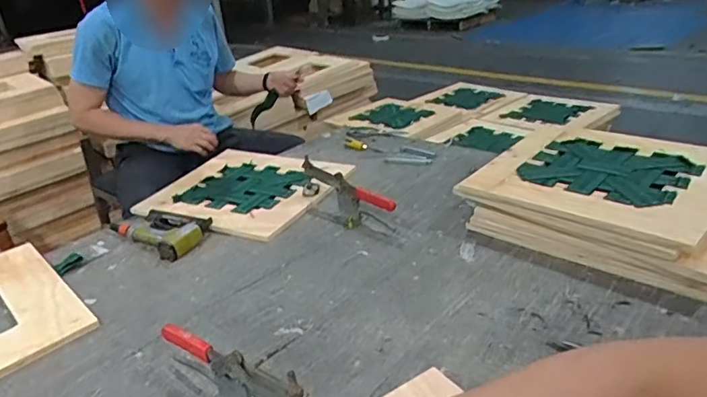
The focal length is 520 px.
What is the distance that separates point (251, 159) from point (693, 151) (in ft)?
3.523

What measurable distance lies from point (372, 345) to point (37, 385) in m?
0.507

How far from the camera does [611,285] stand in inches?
34.10

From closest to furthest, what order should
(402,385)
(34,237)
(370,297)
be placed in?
(402,385) < (370,297) < (34,237)

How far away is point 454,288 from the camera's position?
2.991ft

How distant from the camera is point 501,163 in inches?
43.81

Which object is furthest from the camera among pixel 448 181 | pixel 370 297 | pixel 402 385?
pixel 448 181

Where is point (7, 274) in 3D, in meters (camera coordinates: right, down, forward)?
(-0.700, 0.155, 1.061)

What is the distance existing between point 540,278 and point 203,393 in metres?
0.576

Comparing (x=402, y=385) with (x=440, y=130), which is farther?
(x=440, y=130)

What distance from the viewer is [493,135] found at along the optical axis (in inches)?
78.34

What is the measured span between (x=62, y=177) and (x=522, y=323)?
167.0cm

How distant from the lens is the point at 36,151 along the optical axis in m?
1.786

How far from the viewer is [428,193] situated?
1268mm

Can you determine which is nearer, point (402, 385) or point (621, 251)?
point (402, 385)

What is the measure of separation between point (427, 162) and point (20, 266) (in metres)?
0.978

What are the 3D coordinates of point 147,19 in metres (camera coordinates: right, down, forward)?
(-0.671, -0.581, 1.704)

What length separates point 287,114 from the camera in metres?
2.676

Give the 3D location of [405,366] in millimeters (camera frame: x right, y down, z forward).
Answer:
(74, 242, 755)

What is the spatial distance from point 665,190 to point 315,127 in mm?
2024

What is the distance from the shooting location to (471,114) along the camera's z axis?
2179 mm

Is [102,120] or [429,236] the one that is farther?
[102,120]

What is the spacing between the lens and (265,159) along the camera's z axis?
1.497 metres
